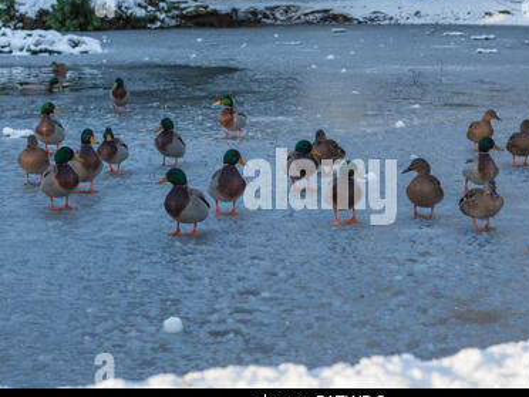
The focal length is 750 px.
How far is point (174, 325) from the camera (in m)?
4.188
